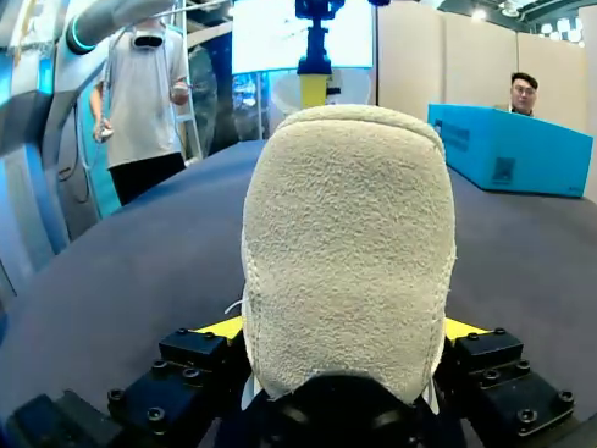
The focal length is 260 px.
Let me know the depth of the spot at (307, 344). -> ~6.6 cm.
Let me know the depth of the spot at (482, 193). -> ~33.1 cm.
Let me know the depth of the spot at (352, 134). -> ~6.8 cm.
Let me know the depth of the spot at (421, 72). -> ~163.6 cm.
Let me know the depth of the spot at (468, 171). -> ~39.2 cm.
